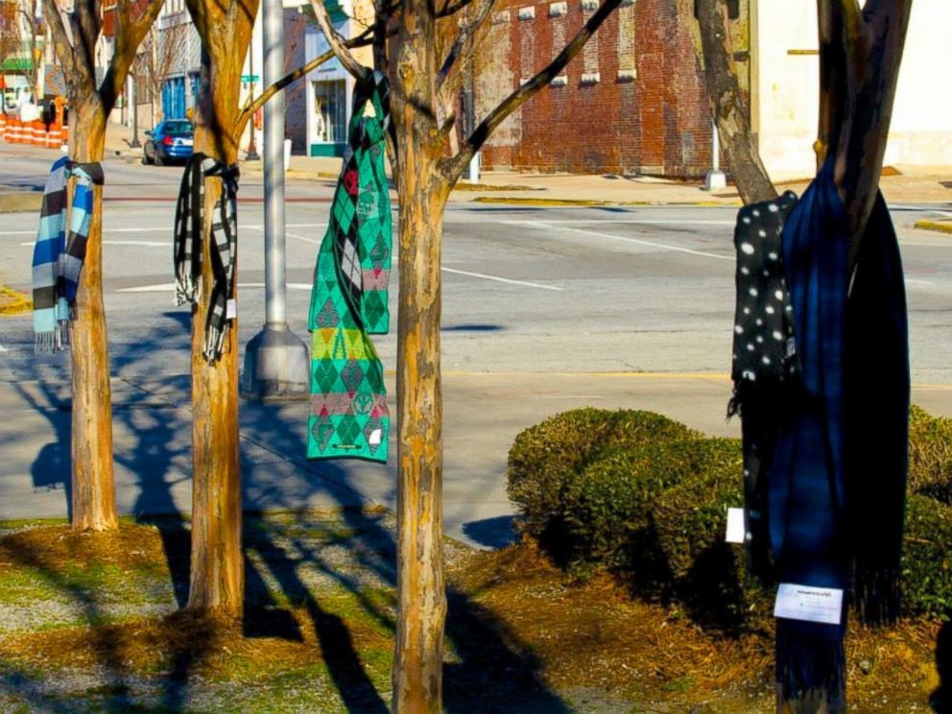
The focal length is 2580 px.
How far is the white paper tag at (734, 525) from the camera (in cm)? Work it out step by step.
Edge pixels: (737, 507), (735, 544)
Real size ≈ 9.0 cm
Size in the image = √((737 − 735)² + (544 − 507)²) = 37 px
Depth = focal length × real size ÷ size in the image = 2580 × 9.0 ÷ 37 = 627.6 cm
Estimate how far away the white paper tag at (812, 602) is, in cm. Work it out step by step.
Edge pixels: (774, 600), (842, 608)
Real size ≈ 15.7 cm
Size in the image = √((842 − 774)² + (608 − 600)²) = 68 px
Depth = focal length × real size ÷ size in the image = 2580 × 15.7 ÷ 68 = 595.7 cm
